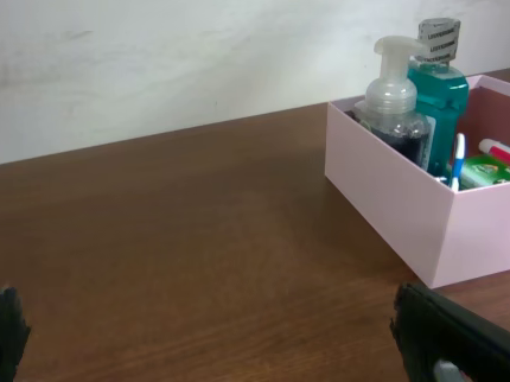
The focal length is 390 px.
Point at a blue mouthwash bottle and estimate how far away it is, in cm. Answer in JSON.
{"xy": [440, 81], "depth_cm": 33.6}
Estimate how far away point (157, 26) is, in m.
0.57
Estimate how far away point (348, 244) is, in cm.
35.2
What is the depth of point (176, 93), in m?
0.61
